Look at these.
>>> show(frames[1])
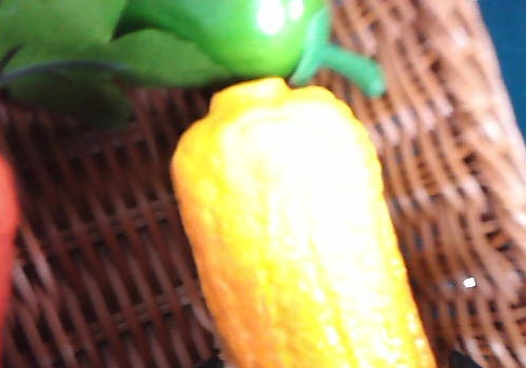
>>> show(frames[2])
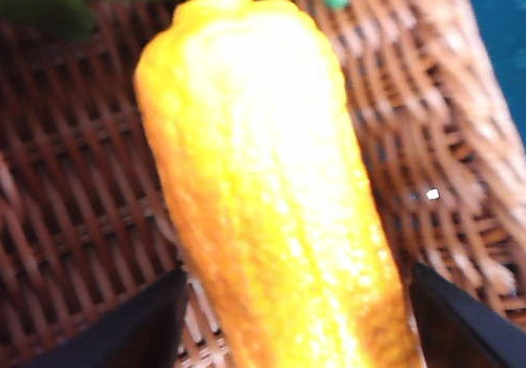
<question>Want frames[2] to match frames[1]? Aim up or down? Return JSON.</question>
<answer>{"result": "up"}</answer>
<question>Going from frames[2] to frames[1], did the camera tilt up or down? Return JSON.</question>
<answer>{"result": "up"}</answer>
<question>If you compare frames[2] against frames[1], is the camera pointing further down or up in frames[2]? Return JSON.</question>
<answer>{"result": "down"}</answer>
